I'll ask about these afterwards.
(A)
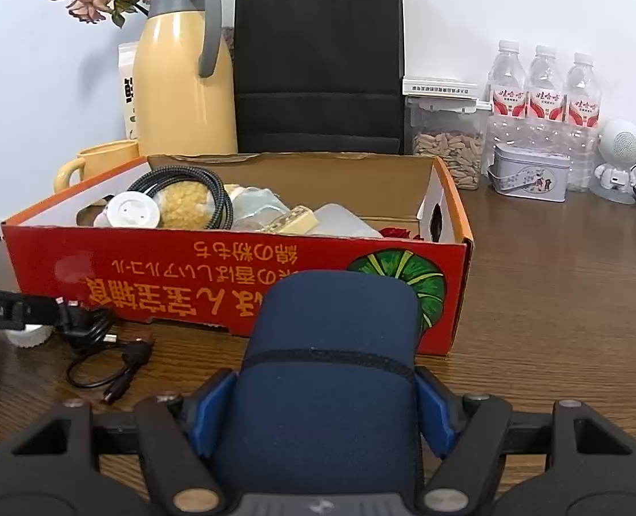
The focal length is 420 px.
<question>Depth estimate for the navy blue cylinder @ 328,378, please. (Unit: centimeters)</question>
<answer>About 11.3 cm</answer>
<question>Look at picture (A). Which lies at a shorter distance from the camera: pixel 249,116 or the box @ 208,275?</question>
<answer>The box @ 208,275</answer>
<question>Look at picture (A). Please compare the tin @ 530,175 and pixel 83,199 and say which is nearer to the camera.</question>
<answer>Pixel 83,199</answer>
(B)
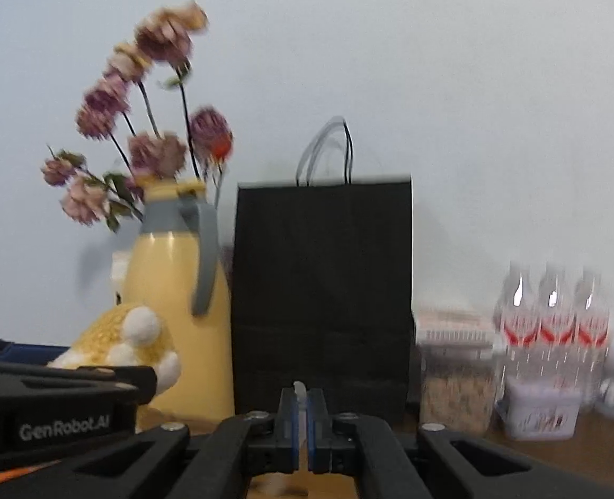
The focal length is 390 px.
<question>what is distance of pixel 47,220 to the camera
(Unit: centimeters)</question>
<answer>About 81.2 cm</answer>
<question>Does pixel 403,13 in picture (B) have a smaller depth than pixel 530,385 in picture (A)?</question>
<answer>No</answer>
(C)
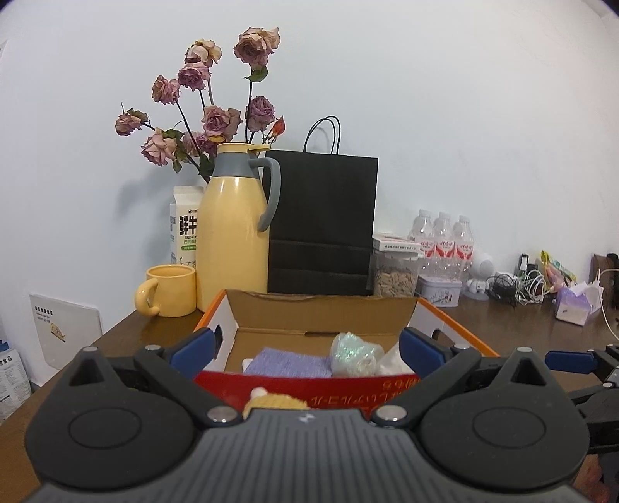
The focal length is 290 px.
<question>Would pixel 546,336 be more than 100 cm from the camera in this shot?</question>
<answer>No</answer>
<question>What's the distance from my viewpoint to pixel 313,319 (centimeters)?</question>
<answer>About 45.4 cm</answer>
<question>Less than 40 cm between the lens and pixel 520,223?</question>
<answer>No</answer>
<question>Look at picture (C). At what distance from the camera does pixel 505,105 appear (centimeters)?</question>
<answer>About 66.7 cm</answer>
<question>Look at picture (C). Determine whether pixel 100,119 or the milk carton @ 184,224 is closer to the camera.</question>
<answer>The milk carton @ 184,224</answer>
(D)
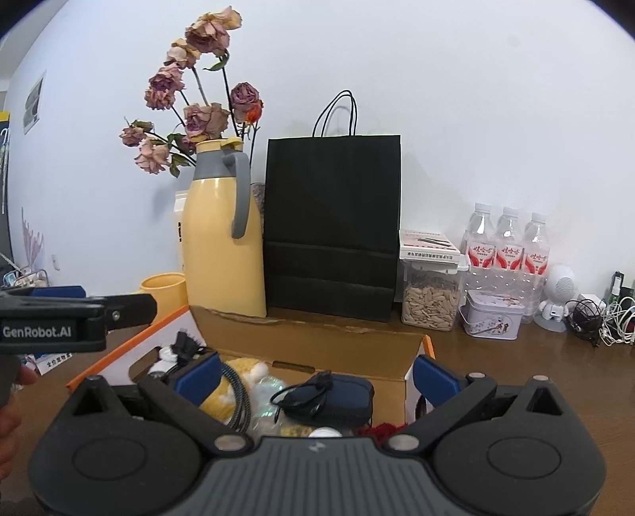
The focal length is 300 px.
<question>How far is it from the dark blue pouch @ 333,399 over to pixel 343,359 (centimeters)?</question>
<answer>About 15.2 cm</answer>
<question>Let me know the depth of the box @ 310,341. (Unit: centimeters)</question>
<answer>About 36.4 cm</answer>
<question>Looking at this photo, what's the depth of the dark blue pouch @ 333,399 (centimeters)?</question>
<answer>About 21.0 cm</answer>
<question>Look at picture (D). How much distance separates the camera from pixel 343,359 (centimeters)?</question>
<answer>About 36.1 cm</answer>
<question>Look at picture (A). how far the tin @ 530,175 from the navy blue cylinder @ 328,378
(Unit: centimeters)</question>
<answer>About 51.8 cm</answer>
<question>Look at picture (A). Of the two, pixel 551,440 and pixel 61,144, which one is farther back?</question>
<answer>Pixel 61,144</answer>
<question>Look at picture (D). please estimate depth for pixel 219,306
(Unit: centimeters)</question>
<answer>About 45.5 cm</answer>
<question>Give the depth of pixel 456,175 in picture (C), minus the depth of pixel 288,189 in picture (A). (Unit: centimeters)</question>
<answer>27.4 cm</answer>
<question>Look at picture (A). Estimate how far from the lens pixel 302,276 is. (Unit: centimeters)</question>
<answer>About 15.3 cm</answer>
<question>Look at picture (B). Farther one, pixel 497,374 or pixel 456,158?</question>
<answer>Pixel 456,158</answer>
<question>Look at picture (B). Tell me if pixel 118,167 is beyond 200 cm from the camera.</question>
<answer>No</answer>
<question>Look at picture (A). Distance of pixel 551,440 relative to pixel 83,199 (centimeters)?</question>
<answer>About 39.7 cm</answer>
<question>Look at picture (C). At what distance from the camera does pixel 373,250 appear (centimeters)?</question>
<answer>About 63.2 cm</answer>
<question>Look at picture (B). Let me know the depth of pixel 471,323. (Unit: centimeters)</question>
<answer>About 44.4 cm</answer>
